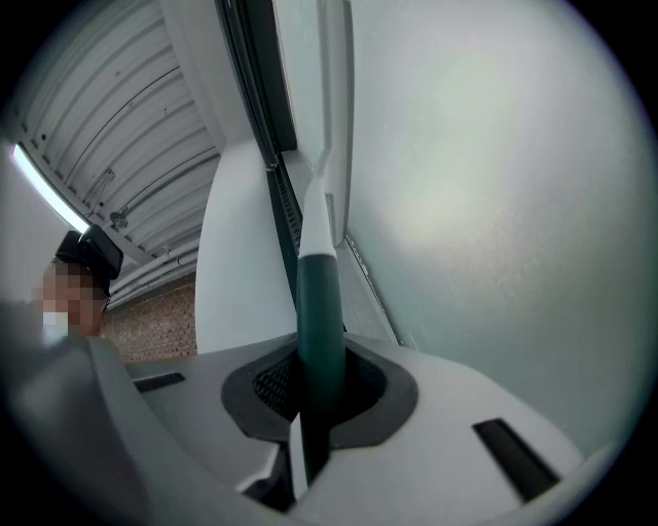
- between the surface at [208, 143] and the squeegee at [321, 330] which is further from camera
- The surface at [208, 143] is deeper.
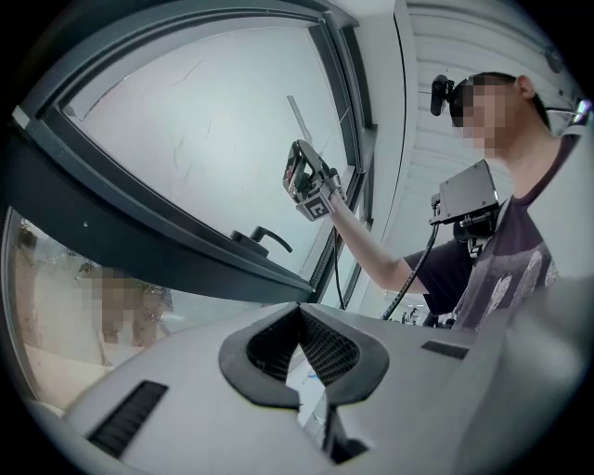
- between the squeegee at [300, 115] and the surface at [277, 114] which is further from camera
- The squeegee at [300, 115] is deeper.
